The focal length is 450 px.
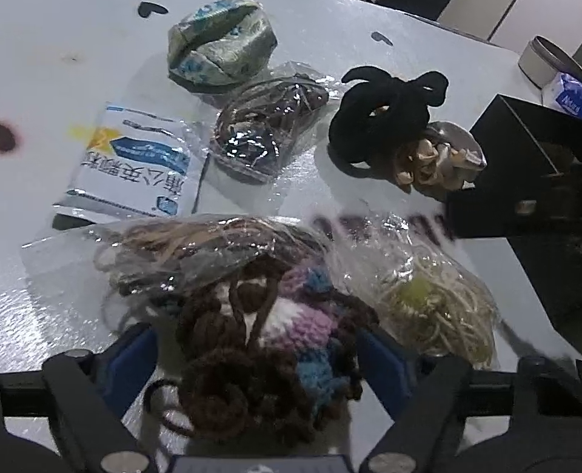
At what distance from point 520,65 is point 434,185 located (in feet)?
1.559

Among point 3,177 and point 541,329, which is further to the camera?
point 541,329

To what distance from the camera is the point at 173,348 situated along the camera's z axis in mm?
185

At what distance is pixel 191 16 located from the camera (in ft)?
0.977

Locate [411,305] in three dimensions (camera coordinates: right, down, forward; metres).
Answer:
(0.057, 0.033, 0.208)

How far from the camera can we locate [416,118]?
0.298 m

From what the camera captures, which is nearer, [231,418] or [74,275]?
[231,418]

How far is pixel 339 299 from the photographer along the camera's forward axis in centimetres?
17.0

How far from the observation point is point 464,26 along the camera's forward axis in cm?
207.8

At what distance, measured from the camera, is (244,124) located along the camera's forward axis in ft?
0.860

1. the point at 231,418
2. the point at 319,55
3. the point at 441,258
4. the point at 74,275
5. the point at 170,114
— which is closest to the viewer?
the point at 231,418

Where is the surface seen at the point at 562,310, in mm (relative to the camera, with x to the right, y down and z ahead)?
(203, 55, 289)

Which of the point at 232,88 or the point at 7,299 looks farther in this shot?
the point at 232,88

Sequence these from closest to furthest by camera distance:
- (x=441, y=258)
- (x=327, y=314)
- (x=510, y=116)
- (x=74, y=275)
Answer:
(x=327, y=314) < (x=74, y=275) < (x=441, y=258) < (x=510, y=116)

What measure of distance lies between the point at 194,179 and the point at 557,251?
258 mm

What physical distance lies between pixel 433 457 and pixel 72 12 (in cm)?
38.2

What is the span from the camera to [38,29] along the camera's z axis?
280mm

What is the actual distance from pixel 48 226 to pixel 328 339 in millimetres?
142

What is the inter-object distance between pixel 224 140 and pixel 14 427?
0.608 ft

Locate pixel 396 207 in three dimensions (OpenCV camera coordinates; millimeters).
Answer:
(72, -19, 303)

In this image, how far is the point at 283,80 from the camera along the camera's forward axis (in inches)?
11.76

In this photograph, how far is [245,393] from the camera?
0.485ft

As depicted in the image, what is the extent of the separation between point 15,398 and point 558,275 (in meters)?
0.334
